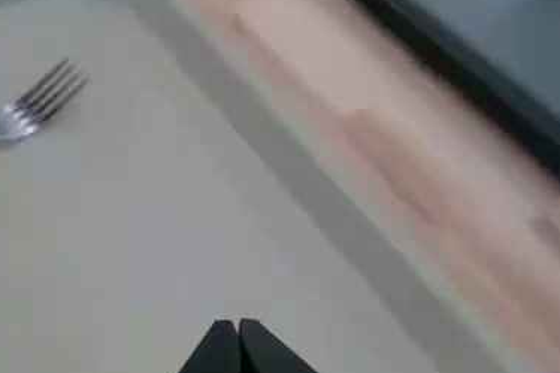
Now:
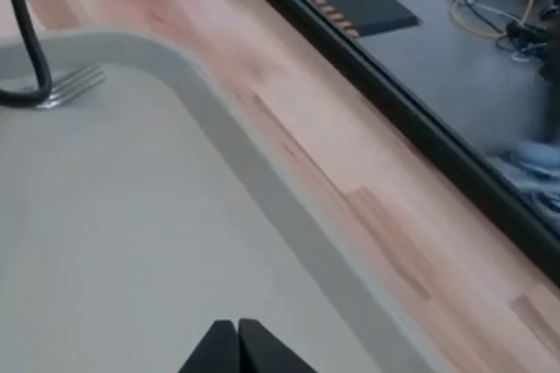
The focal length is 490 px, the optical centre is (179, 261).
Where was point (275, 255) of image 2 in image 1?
[265, 195]
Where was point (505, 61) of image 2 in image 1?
out of view
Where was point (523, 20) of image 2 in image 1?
out of view
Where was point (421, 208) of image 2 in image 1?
[429, 127]
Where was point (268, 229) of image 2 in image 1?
[255, 165]
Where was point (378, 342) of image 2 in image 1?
[386, 283]
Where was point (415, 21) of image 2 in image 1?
out of view
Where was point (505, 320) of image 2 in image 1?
[529, 246]
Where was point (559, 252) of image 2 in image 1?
out of view
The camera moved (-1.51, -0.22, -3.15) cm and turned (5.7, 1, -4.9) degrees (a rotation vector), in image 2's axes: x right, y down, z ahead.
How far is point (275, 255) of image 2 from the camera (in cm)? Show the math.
Same point in image 1: (265, 195)
Lens distortion: small
With the camera's turn undone = (265, 195) rotated by (-5.7, -1, 4.9) degrees = (259, 251)
Disparity in x = 259 - 275 = -16 px
Pixels from centre = 259 - 179 = 80 px
Depth = (focal length * move right - pixels from centre * move ahead) / disparity = (490 * (-1.51) - 80 * (-3.15)) / (-16) = (-739.9 - (-252)) / (-16) = -487.9 / (-16) = 30.5 cm
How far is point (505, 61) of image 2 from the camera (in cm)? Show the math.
Same point in image 1: out of view, so can't triangulate
Depth by eye ~ 229.3 cm
